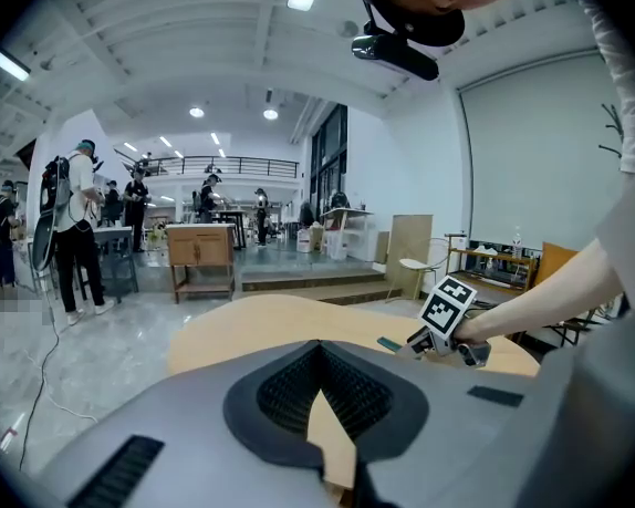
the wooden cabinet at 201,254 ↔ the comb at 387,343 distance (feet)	5.2
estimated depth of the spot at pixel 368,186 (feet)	8.9
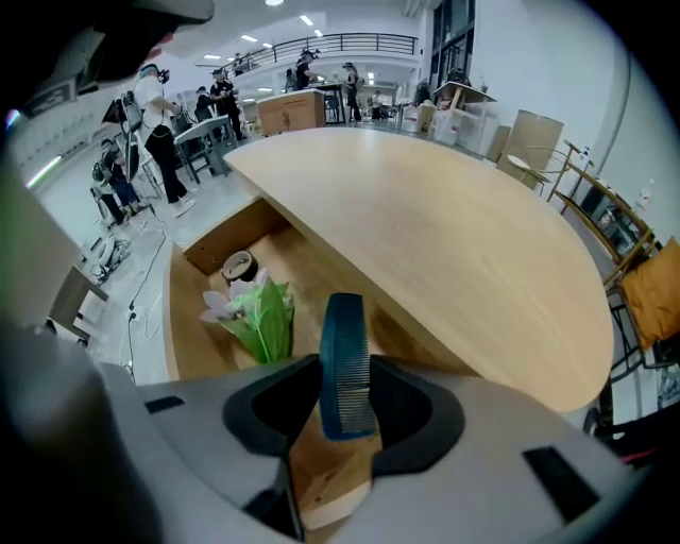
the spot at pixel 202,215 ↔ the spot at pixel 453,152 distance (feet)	5.5
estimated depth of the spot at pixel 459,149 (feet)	4.6
